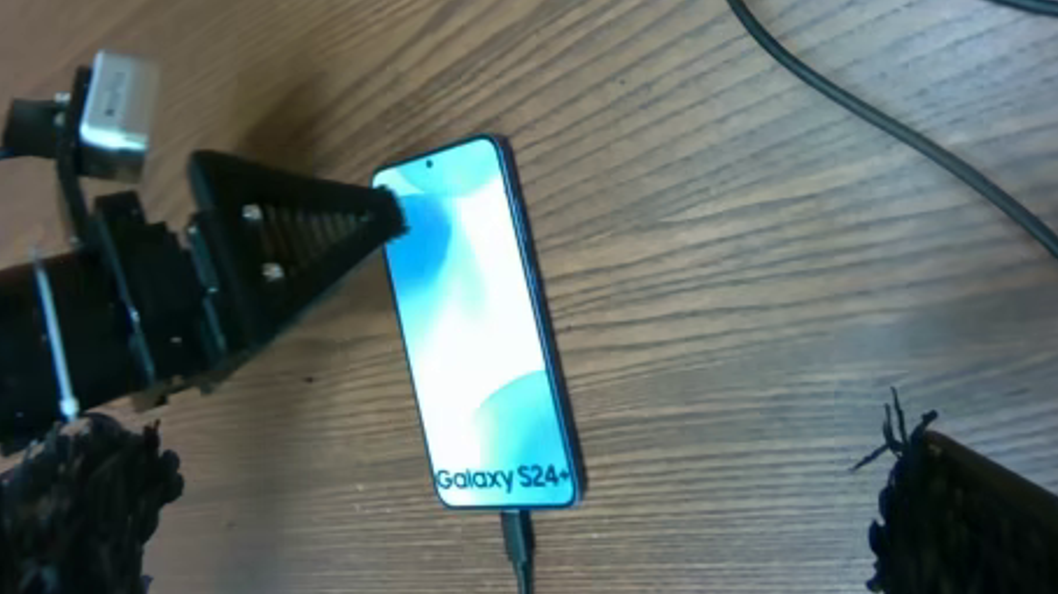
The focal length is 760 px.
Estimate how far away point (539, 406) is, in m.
0.32
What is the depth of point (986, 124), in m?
0.24
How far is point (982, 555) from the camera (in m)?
0.08
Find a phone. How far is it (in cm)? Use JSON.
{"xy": [460, 262], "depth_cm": 33.2}
